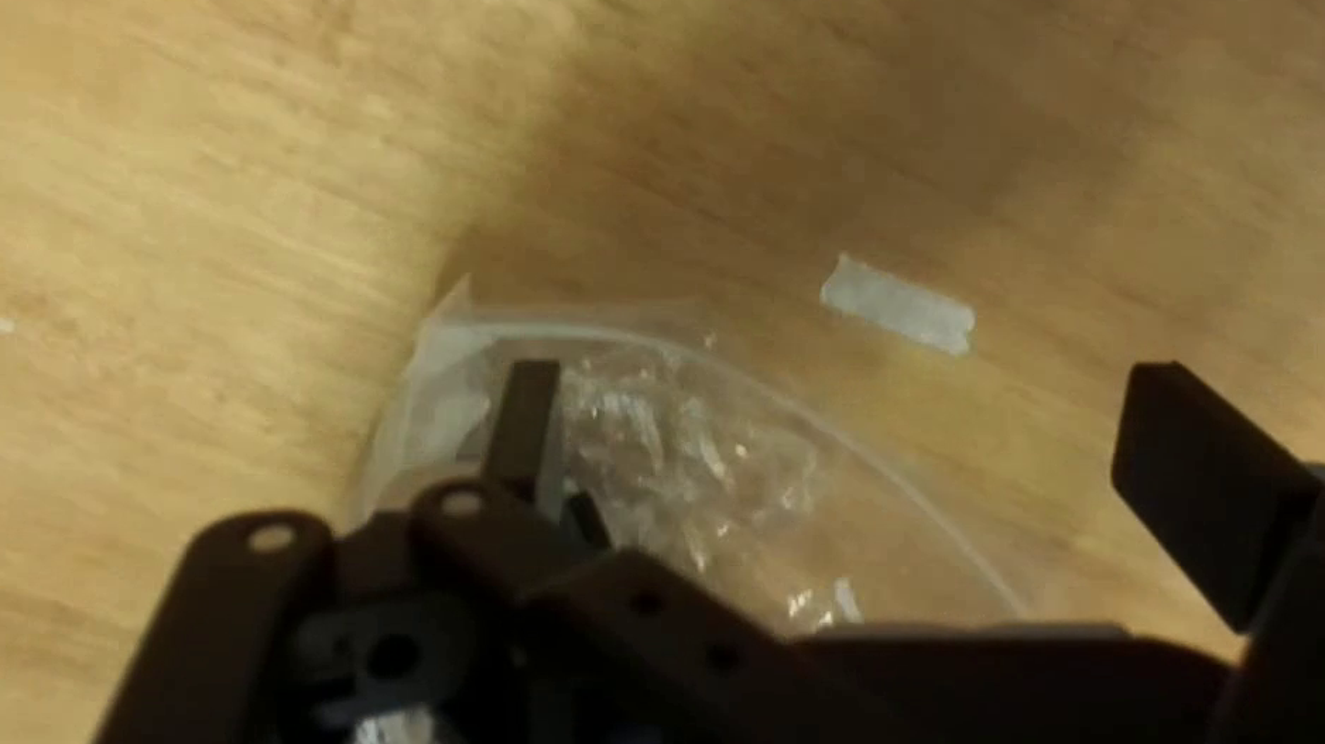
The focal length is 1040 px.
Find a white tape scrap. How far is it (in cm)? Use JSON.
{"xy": [865, 294], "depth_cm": 25.5}
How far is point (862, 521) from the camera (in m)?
0.275
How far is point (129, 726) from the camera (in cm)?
8.1
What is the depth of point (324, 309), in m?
0.244
